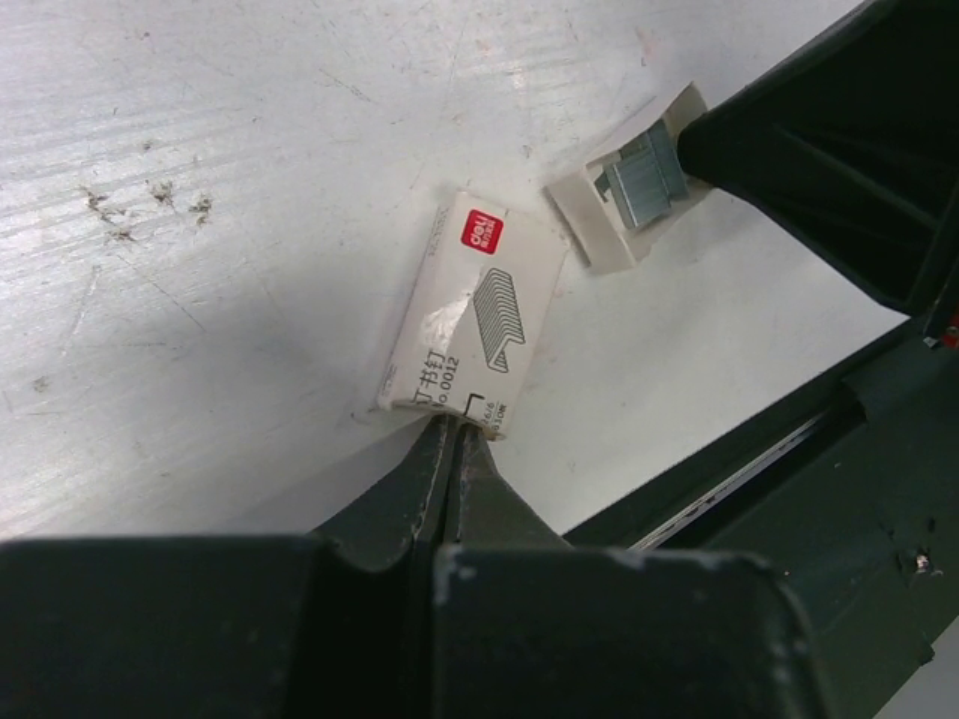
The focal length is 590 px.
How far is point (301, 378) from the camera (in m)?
0.14
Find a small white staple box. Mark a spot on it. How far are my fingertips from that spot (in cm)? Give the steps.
Where the fingertips would meet: pixel (456, 434), depth ≈ 14.9 cm
Small white staple box: pixel (487, 277), depth ≈ 13.5 cm
Ahead = object depth - fingertip depth = 13.5 - 14.9 = -1.4 cm
Right of the fingertips ≈ 0.8 cm
Down from the fingertips ≈ -3.7 cm
Distance = √(ahead² + right² + down²) = √((-1.4)² + 0.8² + (-3.7)²) = 4.0 cm
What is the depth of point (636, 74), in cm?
16.8
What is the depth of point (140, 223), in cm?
11.7
